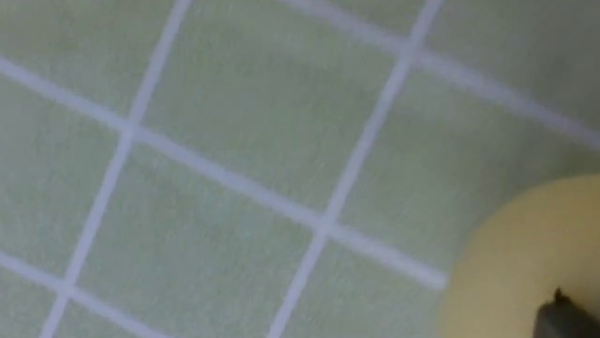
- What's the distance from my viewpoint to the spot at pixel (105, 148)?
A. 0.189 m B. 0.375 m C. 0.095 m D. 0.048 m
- A
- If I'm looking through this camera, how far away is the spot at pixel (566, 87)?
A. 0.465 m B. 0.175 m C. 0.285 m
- B
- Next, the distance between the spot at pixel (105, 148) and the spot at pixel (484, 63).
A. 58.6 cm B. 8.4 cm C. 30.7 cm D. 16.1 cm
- B
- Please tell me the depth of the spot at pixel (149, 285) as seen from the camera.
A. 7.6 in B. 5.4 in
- A
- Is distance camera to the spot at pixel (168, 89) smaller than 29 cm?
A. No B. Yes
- B
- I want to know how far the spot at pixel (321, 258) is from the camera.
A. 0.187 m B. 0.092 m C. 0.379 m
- A
